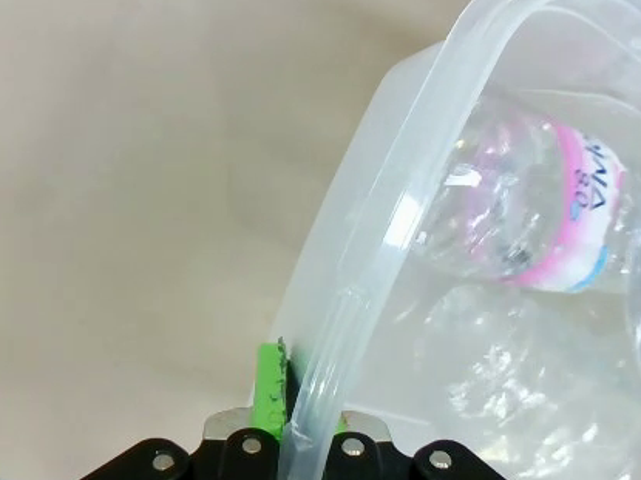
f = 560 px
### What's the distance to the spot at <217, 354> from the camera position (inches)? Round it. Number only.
12

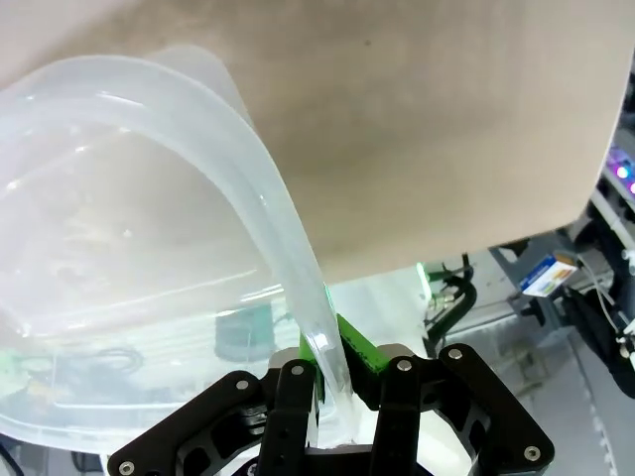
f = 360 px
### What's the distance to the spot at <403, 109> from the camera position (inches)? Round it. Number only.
7

